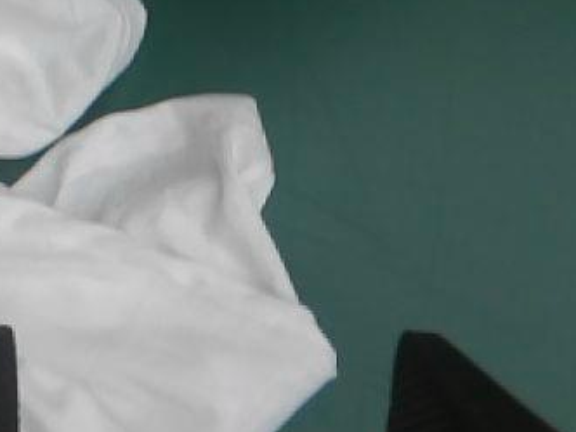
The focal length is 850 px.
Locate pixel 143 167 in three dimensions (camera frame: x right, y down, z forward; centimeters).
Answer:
(-5.5, -1.9, 32.4)

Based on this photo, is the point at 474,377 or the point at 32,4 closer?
the point at 474,377

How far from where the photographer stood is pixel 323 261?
1.079 feet

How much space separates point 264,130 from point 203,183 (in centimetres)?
3.4

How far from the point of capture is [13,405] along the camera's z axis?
0.12 meters

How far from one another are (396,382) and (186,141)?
216 millimetres

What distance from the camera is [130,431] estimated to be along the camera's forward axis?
12.05 inches

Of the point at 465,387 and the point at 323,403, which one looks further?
the point at 323,403

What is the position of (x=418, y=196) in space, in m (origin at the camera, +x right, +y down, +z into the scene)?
(0.049, -0.008, 0.335)

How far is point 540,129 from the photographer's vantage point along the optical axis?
34.2 cm

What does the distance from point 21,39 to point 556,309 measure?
0.22 meters

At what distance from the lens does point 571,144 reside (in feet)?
1.12

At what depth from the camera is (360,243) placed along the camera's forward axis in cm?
33.1

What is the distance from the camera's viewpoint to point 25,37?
300mm

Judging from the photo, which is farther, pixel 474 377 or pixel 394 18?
pixel 394 18

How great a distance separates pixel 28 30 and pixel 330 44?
11.6 centimetres

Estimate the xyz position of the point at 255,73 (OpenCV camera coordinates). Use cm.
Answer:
(-1.2, -5.5, 33.2)

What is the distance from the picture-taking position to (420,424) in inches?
4.36

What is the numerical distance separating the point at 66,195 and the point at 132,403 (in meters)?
0.08

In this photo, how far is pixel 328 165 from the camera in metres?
0.33

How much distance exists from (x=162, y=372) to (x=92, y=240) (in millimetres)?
54
